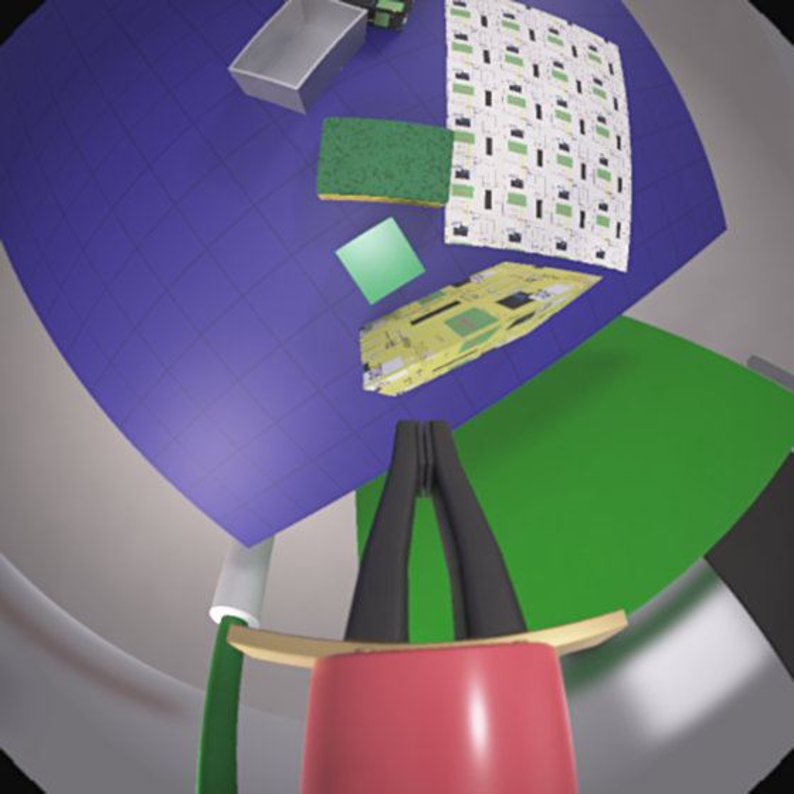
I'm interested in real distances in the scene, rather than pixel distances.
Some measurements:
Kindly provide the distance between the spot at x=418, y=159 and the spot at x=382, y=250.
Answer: about 3.2 inches
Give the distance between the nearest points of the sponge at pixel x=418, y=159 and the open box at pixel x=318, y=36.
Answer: about 1.0 inches
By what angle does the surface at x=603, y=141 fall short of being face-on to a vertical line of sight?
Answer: about 0 deg
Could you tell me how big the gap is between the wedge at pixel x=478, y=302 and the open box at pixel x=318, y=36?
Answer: about 7.5 inches
